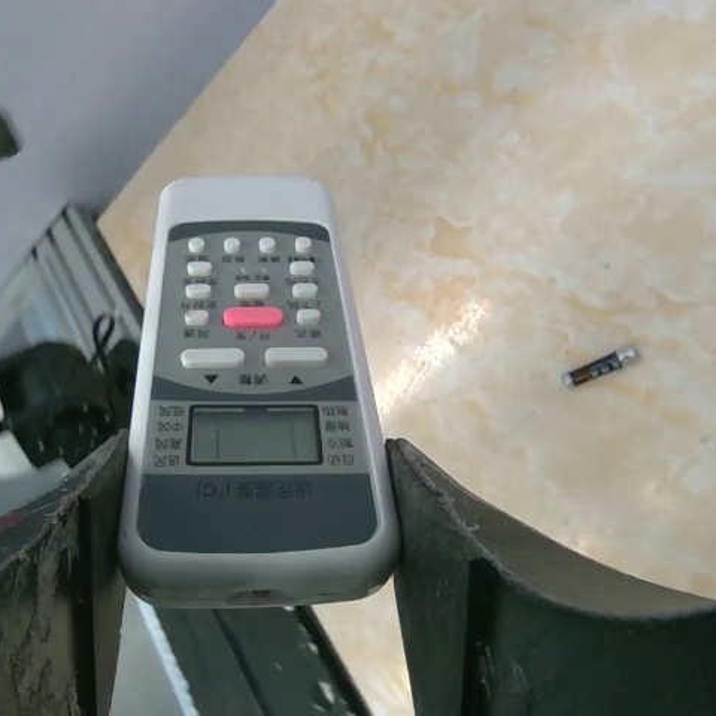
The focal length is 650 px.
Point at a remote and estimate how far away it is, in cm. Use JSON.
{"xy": [257, 525], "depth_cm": 11.8}
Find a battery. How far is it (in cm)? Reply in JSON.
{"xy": [613, 361], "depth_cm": 37.7}
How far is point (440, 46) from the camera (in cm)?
50.1
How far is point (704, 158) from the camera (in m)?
0.380
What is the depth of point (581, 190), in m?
0.416
